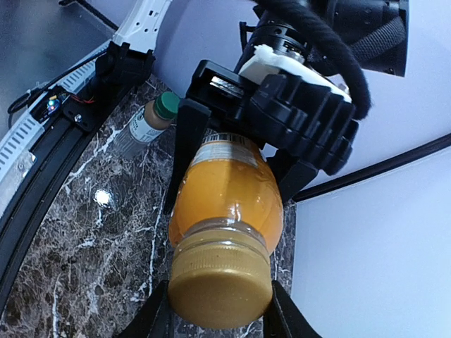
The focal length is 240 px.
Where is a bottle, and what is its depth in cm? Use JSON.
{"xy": [226, 225], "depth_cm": 9.1}
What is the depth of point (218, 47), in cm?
54.4
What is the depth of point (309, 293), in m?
0.665
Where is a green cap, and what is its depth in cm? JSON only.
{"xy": [165, 105], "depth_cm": 32.8}
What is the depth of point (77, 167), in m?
0.364
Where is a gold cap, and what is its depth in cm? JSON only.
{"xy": [220, 289], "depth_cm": 7.4}
